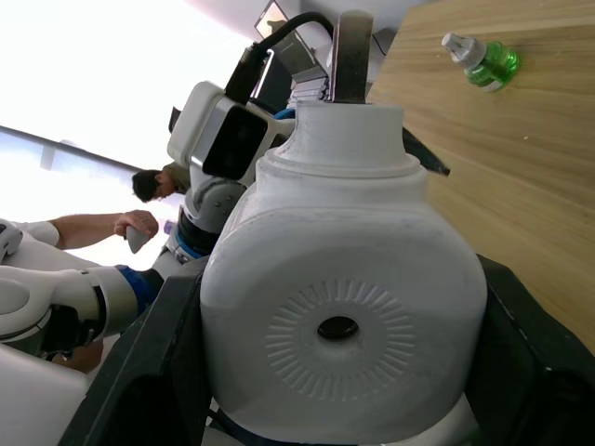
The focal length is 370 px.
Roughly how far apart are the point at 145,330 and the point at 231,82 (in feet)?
0.514

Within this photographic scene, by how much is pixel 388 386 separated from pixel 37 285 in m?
0.291

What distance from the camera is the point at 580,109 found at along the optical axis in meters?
0.286

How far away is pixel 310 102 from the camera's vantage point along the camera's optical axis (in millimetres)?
71

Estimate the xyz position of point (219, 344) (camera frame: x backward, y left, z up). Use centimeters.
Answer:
(-7.3, 1.5, -2.4)

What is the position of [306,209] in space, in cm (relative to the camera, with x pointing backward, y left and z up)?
(-6.6, -0.2, 0.3)

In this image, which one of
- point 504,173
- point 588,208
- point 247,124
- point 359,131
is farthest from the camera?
point 504,173

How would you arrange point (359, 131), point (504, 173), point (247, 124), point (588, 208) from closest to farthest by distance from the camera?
point (359, 131), point (247, 124), point (588, 208), point (504, 173)

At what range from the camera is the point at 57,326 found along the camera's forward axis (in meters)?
0.277

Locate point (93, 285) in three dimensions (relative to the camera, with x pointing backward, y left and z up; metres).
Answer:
(-0.300, 0.169, -0.051)

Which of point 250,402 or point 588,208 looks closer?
point 250,402

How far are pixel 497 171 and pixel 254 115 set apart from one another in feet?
0.858

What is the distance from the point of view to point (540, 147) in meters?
0.309

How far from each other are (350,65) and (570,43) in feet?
1.154

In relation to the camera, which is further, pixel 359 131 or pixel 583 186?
pixel 583 186

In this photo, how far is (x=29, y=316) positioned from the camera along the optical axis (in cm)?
26.0

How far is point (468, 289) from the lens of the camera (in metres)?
0.068

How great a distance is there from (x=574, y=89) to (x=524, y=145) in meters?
0.055

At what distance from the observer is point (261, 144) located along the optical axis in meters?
0.207

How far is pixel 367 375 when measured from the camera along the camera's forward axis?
76 mm

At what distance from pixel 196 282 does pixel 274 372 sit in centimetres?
2.5

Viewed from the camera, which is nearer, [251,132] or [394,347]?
[394,347]

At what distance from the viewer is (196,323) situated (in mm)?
72
